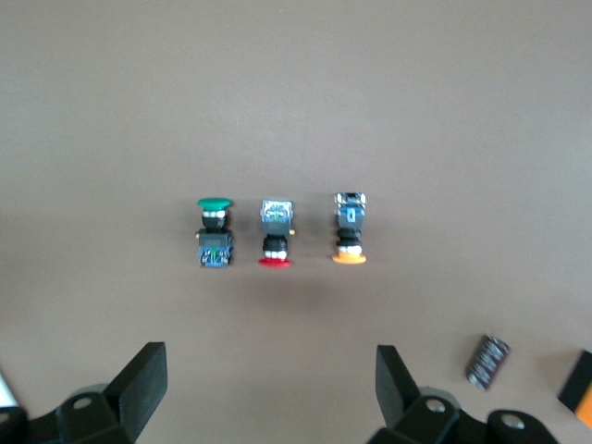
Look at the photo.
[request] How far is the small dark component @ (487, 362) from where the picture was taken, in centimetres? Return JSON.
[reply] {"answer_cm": 43.8}
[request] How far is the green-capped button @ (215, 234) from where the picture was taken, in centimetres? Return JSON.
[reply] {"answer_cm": 40.7}
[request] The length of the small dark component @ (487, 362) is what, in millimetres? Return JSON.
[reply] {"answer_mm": 66}
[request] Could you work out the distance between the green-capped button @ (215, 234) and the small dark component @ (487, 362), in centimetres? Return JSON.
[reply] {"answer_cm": 36.6}
